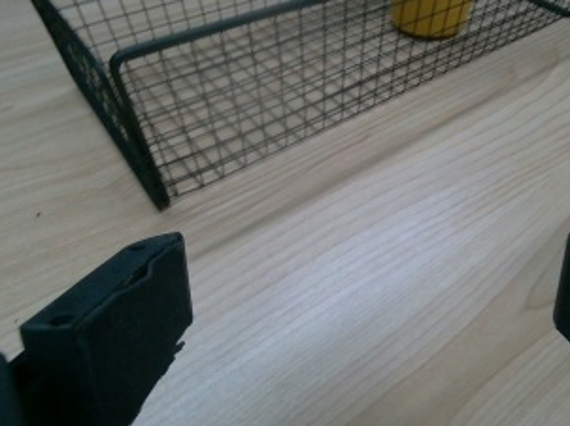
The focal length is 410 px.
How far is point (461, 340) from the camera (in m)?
0.17
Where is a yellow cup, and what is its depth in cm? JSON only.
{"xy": [416, 21], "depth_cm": 29.9}
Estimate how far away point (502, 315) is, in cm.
17.3
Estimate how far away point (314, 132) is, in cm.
24.5
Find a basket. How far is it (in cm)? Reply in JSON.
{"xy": [216, 80], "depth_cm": 27.8}
